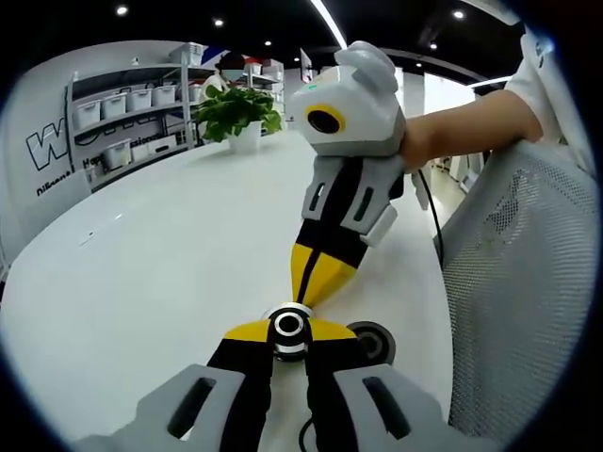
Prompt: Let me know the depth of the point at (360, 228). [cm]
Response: 13.0 cm

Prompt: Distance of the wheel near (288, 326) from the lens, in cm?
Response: 12.5 cm

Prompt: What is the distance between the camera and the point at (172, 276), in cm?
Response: 18.3 cm

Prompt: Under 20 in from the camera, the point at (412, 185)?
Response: Yes

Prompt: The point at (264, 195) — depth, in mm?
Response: 356 mm

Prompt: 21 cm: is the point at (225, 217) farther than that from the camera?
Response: Yes

